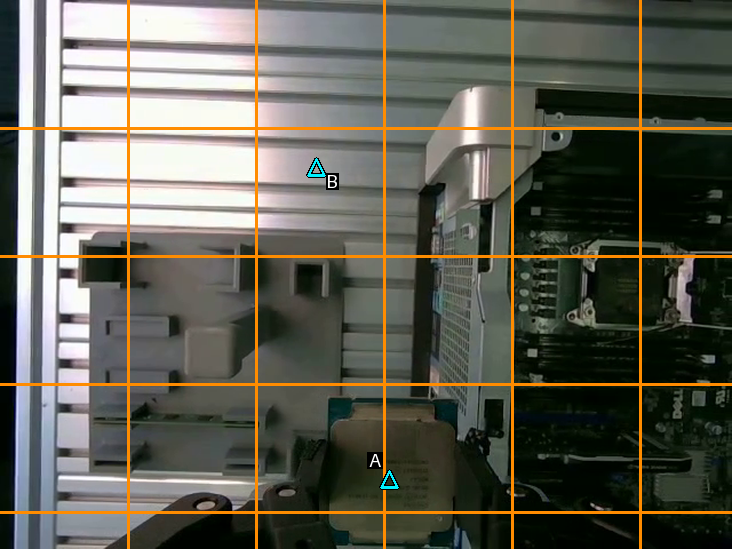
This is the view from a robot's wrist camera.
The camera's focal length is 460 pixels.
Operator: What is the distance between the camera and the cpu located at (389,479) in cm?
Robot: 15.3 centimeters.
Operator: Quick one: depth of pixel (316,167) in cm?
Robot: 39.4 centimeters.
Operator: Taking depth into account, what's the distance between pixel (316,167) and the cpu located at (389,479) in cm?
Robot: 29.7 centimeters.
